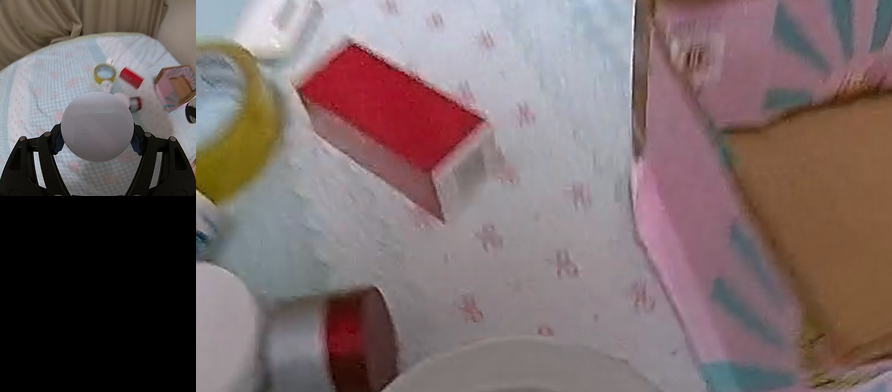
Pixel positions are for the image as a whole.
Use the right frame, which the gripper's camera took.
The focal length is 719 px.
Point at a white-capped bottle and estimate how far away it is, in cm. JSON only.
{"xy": [196, 351], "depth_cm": 25.1}
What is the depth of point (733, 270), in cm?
24.0
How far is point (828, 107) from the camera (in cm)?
33.7
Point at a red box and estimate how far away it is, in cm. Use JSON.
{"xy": [393, 129], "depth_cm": 31.4}
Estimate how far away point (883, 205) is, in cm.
31.2
